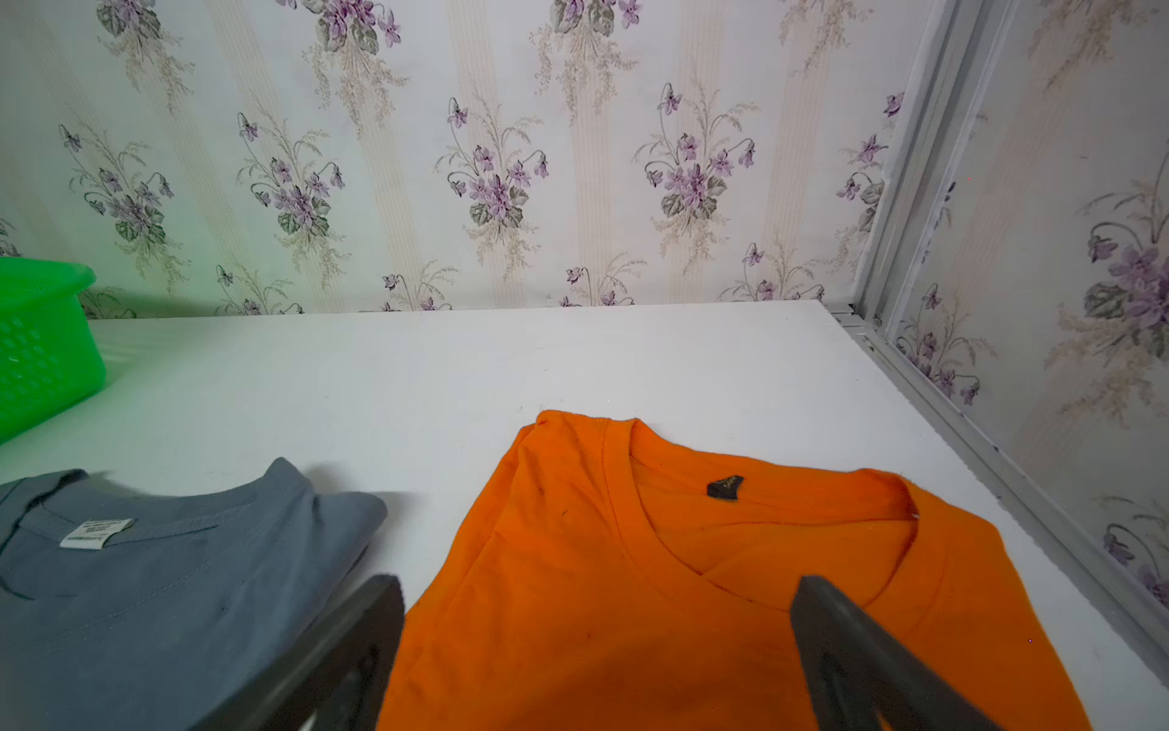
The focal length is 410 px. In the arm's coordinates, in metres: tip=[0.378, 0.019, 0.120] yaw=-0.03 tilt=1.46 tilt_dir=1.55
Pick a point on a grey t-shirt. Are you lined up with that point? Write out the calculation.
Grey t-shirt: at (140, 628)
Where the gripper would land if it went straight down: below the picture
Error right in the picture ≈ -0.232 m
Error up in the picture ≈ 0.050 m
Picture right, in the arm's axes = (cos(yaw), sin(yaw)) = (cos(-0.03), sin(-0.03)) = (1.000, -0.030)
Picture up, in the arm's axes = (-sin(yaw), cos(yaw)) = (0.030, 1.000)
Move = error right * picture right + error up * picture up = -0.232 * (1.000, -0.030) + 0.050 * (0.030, 1.000) = (-0.231, 0.057) m
Goal = tip + move = (0.378, 0.019) + (-0.231, 0.057) = (0.147, 0.076) m
Length of the move = sqrt((-0.231)^2 + 0.057^2) = 0.238 m
Lined up (within 0.02 m)? 0.238 >= 0.02, so no
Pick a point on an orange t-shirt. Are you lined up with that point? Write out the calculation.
Orange t-shirt: at (603, 607)
Where the gripper would land if it went straight down: below the picture
Error right in the picture ≈ 0.000 m
Error up in the picture ≈ 0.052 m
Picture right, in the arm's axes = (cos(yaw), sin(yaw)) = (cos(-0.03), sin(-0.03)) = (1.000, -0.030)
Picture up, in the arm's axes = (-sin(yaw), cos(yaw)) = (0.030, 1.000)
Move = error right * picture right + error up * picture up = 0.000 * (1.000, -0.030) + 0.052 * (0.030, 1.000) = (0.002, 0.052) m
Goal = tip + move = (0.378, 0.019) + (0.002, 0.052) = (0.380, 0.071) m
Length of the move = sqrt(0.002^2 + 0.052^2) = 0.052 m
Lined up (within 0.02 m)? 0.052 >= 0.02, so no
